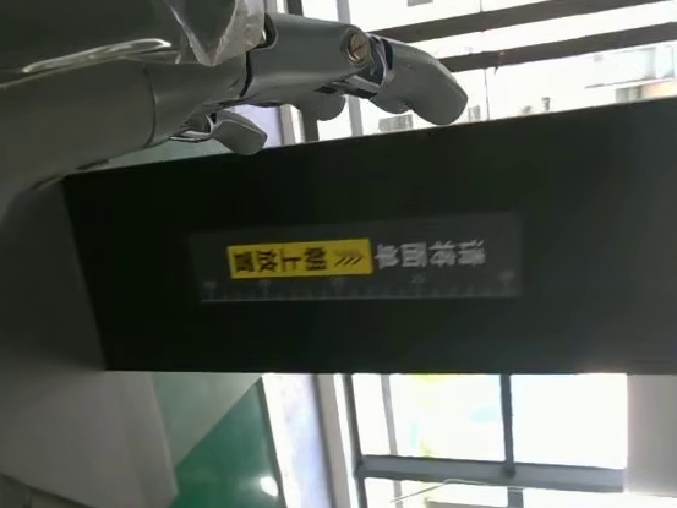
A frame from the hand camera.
point (x=170, y=272) z-depth: 27.2 centimeters
point (x=647, y=119) z distance from camera: 19.5 centimeters
closer to camera (point (x=405, y=174) vs point (x=126, y=211)): point (x=405, y=174)
point (x=436, y=284) distance from viewpoint: 23.4 centimeters
point (x=497, y=302) distance to camera: 22.9 centimeters
point (x=567, y=358) z-depth: 22.7 centimeters
